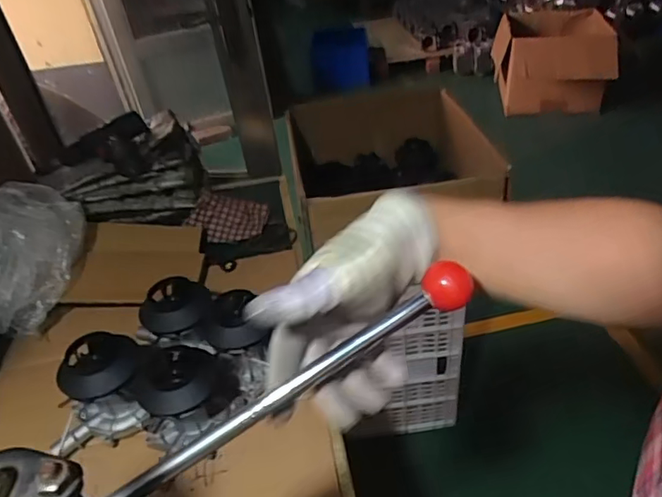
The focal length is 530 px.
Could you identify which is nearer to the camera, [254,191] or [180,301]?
[180,301]

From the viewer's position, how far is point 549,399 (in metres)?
1.48

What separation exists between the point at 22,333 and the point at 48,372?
9.4 cm

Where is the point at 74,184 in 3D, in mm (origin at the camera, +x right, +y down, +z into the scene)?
(-527, -132, 1115)

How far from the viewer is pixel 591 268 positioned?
1.195 ft

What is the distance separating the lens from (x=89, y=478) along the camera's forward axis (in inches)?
29.08

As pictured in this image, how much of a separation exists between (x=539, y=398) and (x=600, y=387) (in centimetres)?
17.2

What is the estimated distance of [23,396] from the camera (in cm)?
88.6

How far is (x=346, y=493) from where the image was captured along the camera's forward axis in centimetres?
68.8

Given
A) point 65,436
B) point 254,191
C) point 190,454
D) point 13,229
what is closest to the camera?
point 190,454

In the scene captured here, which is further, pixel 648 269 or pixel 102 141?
pixel 102 141

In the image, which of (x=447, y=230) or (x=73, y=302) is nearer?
(x=447, y=230)

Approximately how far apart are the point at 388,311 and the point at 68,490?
21.9cm

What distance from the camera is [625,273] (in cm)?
36.0

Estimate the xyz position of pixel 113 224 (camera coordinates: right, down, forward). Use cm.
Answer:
(-44.8, -4.9, 111.1)

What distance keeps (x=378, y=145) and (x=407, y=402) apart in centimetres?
69.7

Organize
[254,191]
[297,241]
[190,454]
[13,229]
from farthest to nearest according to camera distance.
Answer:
1. [254,191]
2. [297,241]
3. [13,229]
4. [190,454]

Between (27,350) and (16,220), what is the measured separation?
0.23 meters

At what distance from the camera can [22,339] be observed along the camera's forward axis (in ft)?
3.18

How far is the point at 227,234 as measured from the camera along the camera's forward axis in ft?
3.79

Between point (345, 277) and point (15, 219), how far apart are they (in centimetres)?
80.9

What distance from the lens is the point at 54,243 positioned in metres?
0.96

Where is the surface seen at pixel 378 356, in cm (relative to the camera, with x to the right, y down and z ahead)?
(3.5, 7.8, 37.9)
